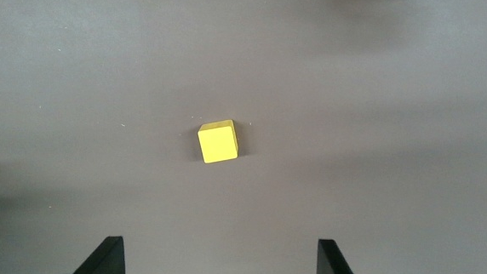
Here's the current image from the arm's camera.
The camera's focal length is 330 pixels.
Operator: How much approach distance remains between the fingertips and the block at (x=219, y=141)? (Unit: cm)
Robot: 31.4 centimeters
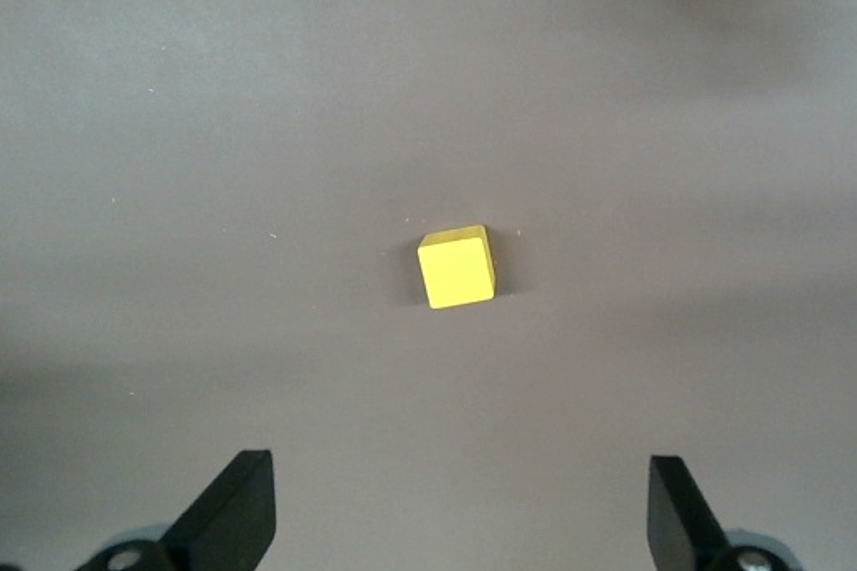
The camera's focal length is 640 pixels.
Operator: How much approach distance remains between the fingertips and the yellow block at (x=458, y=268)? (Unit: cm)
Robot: 31.7 centimeters
